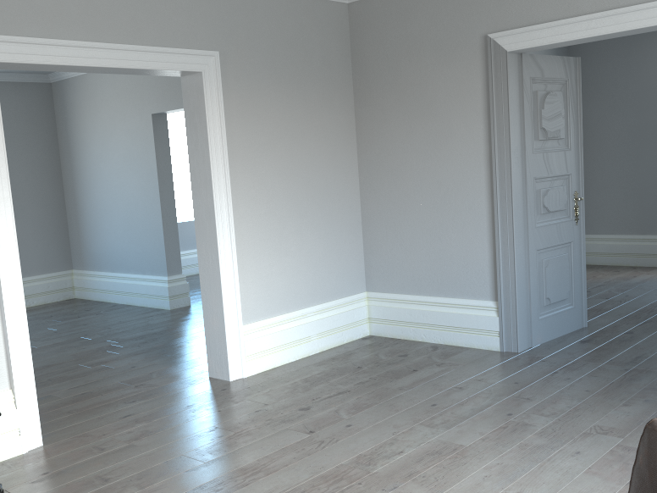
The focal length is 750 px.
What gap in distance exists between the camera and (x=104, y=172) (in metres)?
8.53

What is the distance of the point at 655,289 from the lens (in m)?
7.31

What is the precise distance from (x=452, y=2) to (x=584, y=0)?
0.95 m

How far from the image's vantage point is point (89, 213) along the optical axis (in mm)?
8855

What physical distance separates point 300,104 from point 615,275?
441cm

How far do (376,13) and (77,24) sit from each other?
2445 millimetres

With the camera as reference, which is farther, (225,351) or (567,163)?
(567,163)

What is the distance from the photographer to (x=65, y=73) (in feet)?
28.6

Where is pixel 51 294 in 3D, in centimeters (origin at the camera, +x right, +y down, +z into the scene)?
(-339, 58, 901)

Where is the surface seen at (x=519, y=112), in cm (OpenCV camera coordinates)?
(131, -92, 526)

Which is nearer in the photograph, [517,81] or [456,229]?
[517,81]

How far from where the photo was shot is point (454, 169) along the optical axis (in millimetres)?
5519

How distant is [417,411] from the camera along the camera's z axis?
13.9 feet

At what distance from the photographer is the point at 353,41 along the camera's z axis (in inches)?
235

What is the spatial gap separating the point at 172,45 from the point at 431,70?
192 cm

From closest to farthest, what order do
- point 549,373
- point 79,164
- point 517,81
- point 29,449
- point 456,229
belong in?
point 29,449 < point 549,373 < point 517,81 < point 456,229 < point 79,164

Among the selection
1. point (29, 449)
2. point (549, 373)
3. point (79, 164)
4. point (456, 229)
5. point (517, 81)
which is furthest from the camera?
point (79, 164)

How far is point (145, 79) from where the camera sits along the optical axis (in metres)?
7.79

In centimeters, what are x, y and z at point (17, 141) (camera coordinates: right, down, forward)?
(-366, -124, 871)

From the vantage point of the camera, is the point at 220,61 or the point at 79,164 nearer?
the point at 220,61

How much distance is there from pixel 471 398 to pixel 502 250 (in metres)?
1.31

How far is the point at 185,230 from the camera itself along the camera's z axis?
10.6 meters

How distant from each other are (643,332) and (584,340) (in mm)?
500
